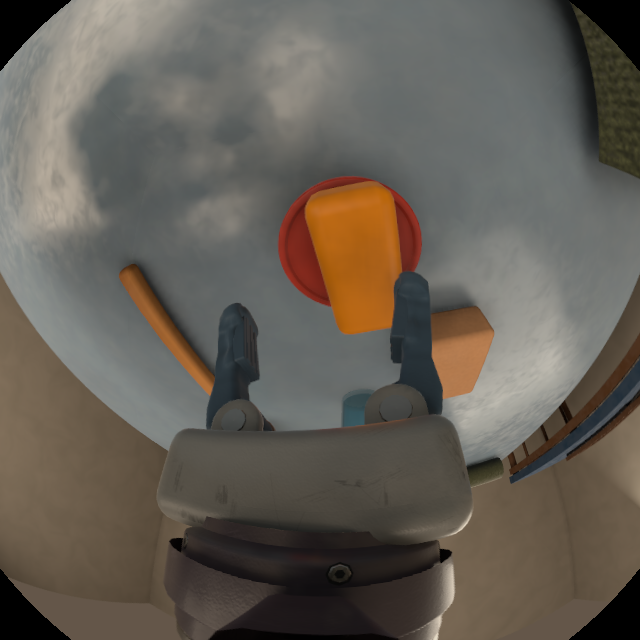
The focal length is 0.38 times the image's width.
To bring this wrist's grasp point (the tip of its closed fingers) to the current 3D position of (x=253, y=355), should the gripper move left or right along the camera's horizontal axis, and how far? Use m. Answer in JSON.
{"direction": "left", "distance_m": 0.030}

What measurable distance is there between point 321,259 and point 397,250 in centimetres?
4.4

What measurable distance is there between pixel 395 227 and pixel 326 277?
5.0 centimetres

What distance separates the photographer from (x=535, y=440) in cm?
218.5

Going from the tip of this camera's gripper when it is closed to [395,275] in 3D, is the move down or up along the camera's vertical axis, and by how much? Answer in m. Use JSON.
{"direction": "up", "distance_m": 0.018}

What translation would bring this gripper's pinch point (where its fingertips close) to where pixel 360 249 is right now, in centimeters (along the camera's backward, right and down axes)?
(-0.5, 2.2, -3.0)

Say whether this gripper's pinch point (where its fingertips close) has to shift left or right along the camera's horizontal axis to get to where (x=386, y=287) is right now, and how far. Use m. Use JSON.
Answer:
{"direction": "right", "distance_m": 0.040}

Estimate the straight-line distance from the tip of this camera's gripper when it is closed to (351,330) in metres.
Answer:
0.05

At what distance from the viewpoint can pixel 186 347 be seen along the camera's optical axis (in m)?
0.31

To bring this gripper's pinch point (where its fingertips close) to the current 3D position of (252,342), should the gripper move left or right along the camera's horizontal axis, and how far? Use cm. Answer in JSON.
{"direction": "left", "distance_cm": 3.2}

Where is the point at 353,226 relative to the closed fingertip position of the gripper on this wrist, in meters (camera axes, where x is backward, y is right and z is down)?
(0.003, 0.017, -0.040)

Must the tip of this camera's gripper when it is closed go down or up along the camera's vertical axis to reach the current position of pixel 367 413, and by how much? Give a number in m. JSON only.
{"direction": "down", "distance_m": 0.034}

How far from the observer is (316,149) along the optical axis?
6.66 inches

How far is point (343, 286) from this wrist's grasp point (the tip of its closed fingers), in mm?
28

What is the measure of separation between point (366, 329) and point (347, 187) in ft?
0.31

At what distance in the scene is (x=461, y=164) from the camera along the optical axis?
0.17 m

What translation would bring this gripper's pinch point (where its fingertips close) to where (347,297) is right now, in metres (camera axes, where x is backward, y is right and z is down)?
(-0.026, 0.016, -0.006)

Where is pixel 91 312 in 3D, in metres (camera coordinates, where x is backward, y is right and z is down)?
(-0.293, -0.398, -0.013)

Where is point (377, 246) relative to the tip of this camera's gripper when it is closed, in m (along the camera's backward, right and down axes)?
(-0.004, 0.031, -0.032)

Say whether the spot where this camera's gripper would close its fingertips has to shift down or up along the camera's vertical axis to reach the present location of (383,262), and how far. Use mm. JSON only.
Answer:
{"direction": "up", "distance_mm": 24}
